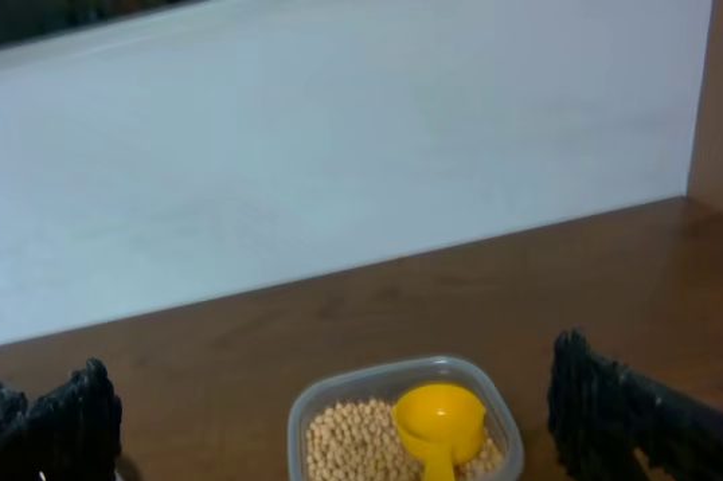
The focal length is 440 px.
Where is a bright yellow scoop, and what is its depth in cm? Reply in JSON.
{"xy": [440, 411], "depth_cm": 32.7}
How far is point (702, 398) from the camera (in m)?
0.368
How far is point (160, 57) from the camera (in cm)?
50.5
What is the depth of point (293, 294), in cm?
61.4
